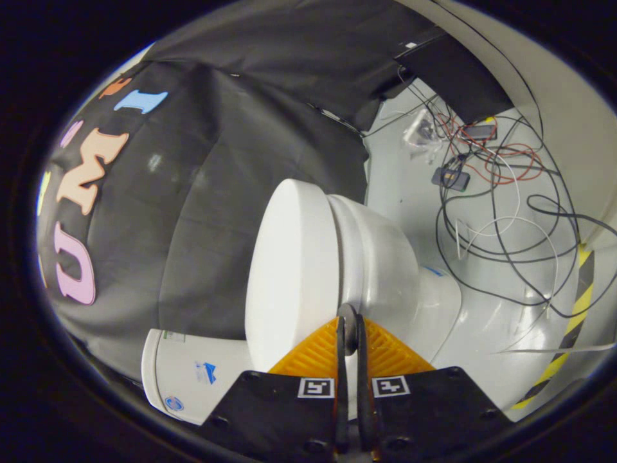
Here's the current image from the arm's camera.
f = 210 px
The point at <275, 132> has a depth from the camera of 0.814 m.
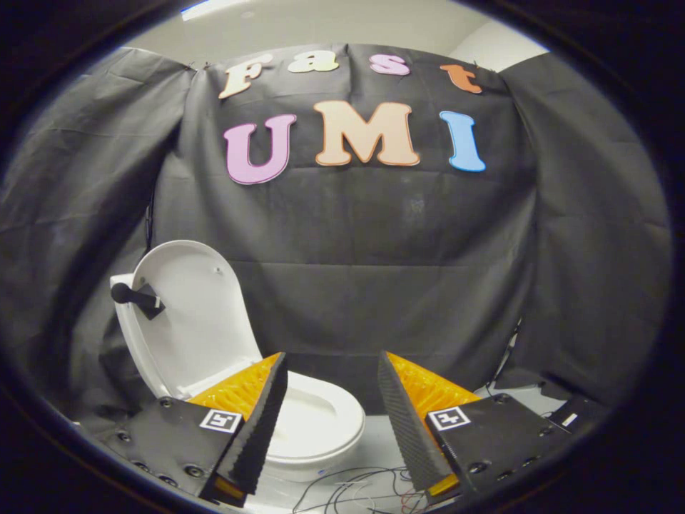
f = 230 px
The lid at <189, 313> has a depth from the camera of 0.489 m.
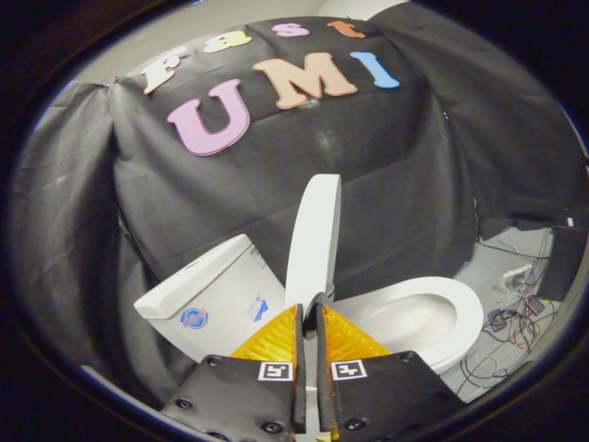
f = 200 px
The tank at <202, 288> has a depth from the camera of 0.303 m.
